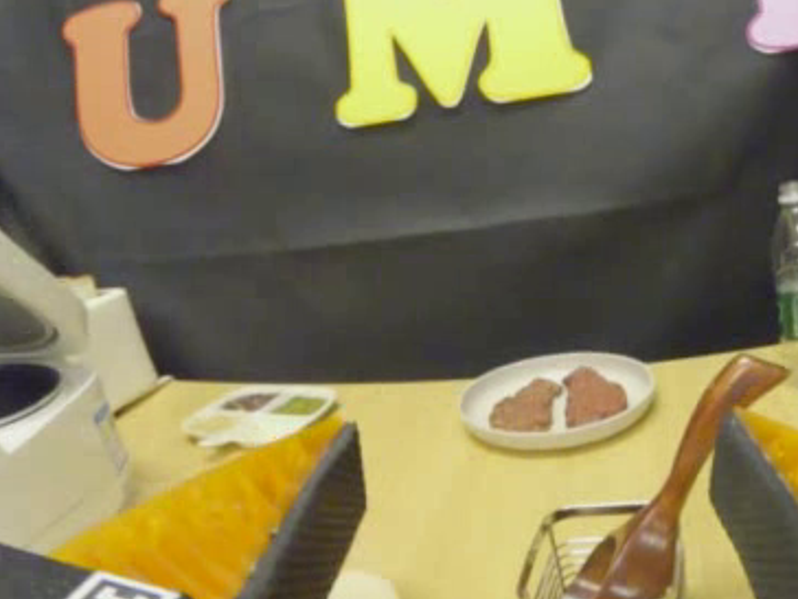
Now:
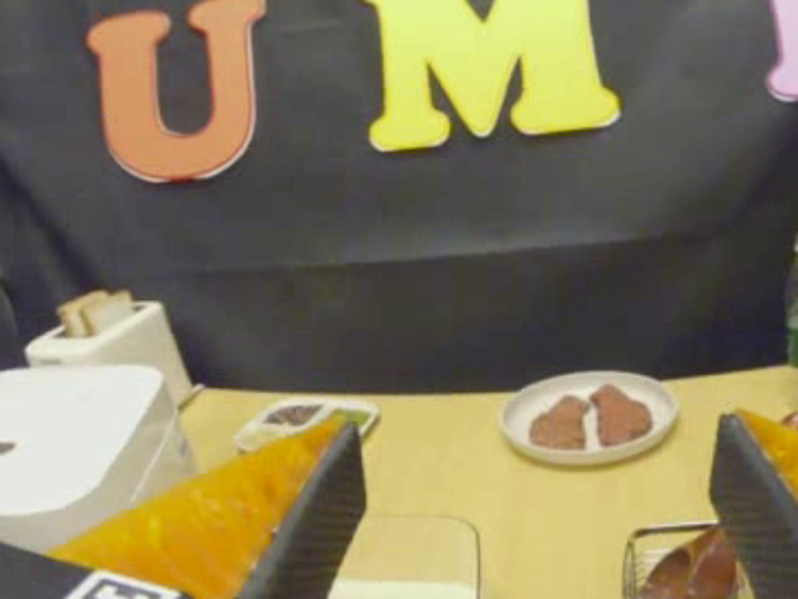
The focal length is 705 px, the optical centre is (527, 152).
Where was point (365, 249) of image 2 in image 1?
[333, 230]
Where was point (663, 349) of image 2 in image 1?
[652, 330]
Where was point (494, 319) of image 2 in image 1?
[470, 302]
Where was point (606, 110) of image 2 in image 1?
[577, 74]
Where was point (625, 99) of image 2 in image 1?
[597, 61]
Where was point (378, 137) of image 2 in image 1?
[344, 112]
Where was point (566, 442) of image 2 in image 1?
[529, 425]
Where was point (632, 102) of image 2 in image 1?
[604, 63]
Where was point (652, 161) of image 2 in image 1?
[629, 125]
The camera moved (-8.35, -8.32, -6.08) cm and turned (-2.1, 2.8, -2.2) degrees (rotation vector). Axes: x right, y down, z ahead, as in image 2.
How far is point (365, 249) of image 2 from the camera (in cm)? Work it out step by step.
Same point in image 1: (333, 230)
Lens distortion: too large to triangulate
Estimated depth ≈ 100.2 cm
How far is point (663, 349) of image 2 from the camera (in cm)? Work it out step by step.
Same point in image 1: (652, 330)
Lens distortion: too large to triangulate
Estimated depth ≈ 99.6 cm
